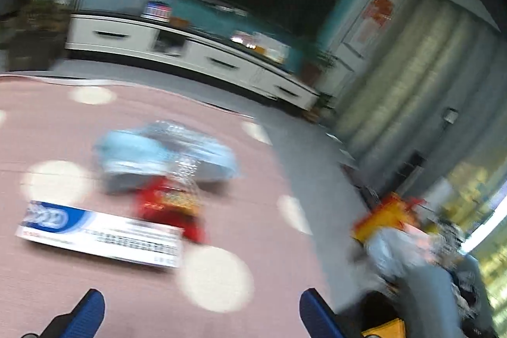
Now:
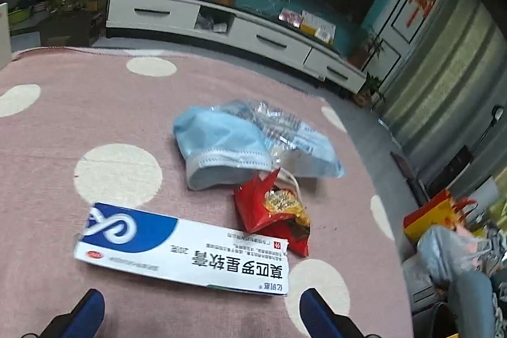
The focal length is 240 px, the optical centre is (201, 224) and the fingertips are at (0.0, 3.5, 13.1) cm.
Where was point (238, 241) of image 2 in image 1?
[138, 227]
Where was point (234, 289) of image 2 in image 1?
[134, 261]
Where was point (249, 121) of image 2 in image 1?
[154, 139]
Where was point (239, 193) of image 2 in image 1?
[142, 194]
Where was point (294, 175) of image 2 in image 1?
[193, 179]
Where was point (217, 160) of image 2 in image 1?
[121, 168]
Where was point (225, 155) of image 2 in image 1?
[128, 165]
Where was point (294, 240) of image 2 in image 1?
[190, 229]
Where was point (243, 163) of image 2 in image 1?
[144, 170]
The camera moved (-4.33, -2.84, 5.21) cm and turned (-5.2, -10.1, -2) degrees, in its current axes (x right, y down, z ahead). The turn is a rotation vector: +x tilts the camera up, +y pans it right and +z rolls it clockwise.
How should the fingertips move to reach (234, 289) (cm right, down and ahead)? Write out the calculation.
In image 1: (134, 261)
Lens distortion: too large to triangulate
Estimated depth ≈ 13.9 cm
Right of the camera ≈ 2.0 cm
Down from the camera ≈ 3.9 cm
From the fingertips = (right, down, depth) - fingertips = (2.0, 3.9, 13.9) - (0.0, 3.5, 13.1) = (2.0, 0.4, 0.8) cm
Between the fingers? maybe
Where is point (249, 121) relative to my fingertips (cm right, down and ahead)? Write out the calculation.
In image 1: (154, 139)
Lens distortion: too large to triangulate
Estimated depth ≈ 17.6 cm
Right of the camera ≈ 3.8 cm
Down from the camera ≈ -8.2 cm
From the fingertips = (right, down, depth) - fingertips = (3.8, -8.2, 17.6) - (0.0, 3.5, 13.1) = (3.8, -11.7, 4.5) cm
Between the fingers? no
